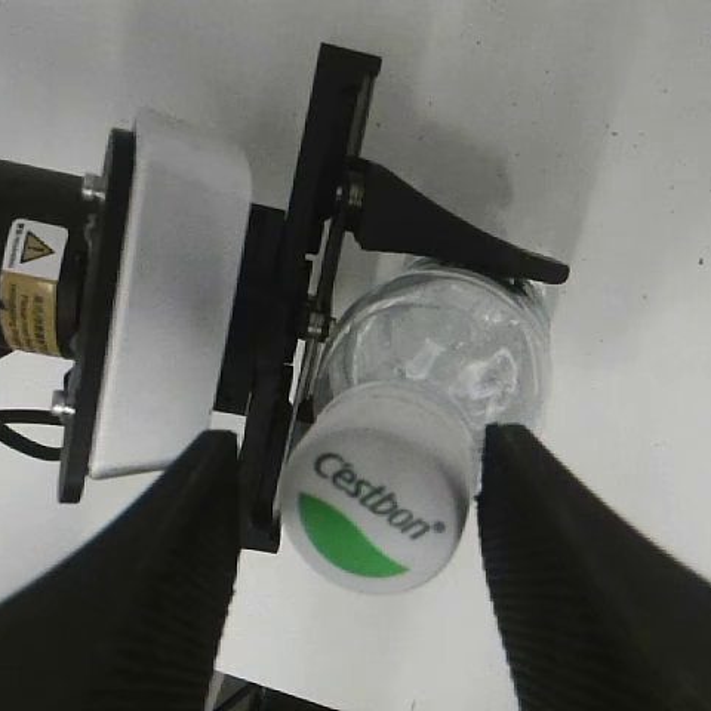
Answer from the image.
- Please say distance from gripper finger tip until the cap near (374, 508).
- 0.8 centimeters
